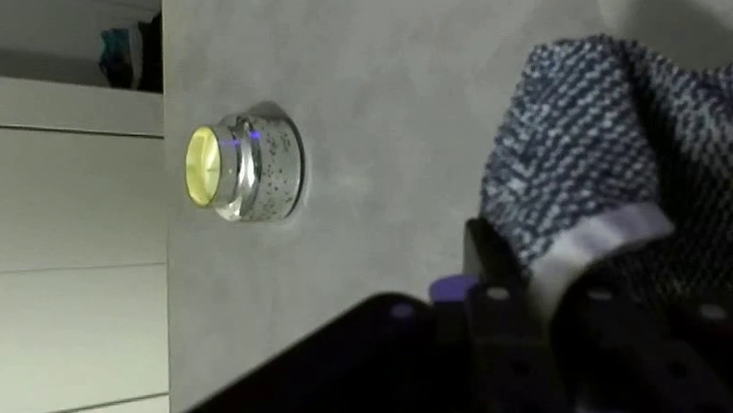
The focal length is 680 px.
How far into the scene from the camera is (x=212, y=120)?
0.621 metres

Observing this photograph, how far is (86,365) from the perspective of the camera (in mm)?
2164

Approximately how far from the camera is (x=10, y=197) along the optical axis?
6.620 feet

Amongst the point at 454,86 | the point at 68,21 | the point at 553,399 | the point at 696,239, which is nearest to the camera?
the point at 553,399

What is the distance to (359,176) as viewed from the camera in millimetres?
448

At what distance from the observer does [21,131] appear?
79.88 inches

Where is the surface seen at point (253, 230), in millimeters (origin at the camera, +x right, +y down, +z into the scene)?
(-92, 19, 560)

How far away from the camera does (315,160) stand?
48.9 centimetres

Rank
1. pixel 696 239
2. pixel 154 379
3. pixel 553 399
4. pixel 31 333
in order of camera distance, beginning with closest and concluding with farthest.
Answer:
pixel 553 399 < pixel 696 239 < pixel 31 333 < pixel 154 379

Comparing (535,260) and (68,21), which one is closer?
(535,260)

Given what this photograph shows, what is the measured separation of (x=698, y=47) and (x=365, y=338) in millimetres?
225

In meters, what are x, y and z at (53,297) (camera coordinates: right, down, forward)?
(-0.944, 0.275, 2.099)

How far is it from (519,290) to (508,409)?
4.4 cm

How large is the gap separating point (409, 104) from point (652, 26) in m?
0.158

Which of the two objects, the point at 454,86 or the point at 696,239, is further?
the point at 454,86

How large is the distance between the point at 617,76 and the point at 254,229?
0.432 meters

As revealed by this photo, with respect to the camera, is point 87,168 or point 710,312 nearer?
point 710,312

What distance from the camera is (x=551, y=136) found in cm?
15.4

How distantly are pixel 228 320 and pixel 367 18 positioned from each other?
0.960 feet

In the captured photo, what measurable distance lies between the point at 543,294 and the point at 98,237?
2.215 meters

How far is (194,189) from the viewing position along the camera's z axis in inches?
19.64

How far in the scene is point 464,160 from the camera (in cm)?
37.4

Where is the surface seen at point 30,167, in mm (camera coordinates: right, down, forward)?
(-992, -117, 2047)
